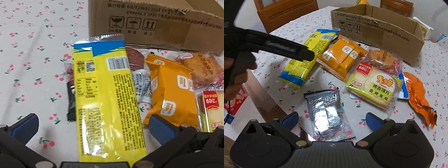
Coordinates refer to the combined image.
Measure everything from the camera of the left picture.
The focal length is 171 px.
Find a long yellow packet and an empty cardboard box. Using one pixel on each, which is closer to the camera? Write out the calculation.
Long yellow packet: pixel (108, 100), depth ≈ 16.9 cm
Empty cardboard box: pixel (160, 22), depth ≈ 22.1 cm
Comparison: 16.9 < 22.1
Answer: long yellow packet
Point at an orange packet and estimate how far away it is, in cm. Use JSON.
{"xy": [172, 95], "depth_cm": 15.9}
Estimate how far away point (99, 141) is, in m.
0.148
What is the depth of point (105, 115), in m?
0.161
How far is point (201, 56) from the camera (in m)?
0.222
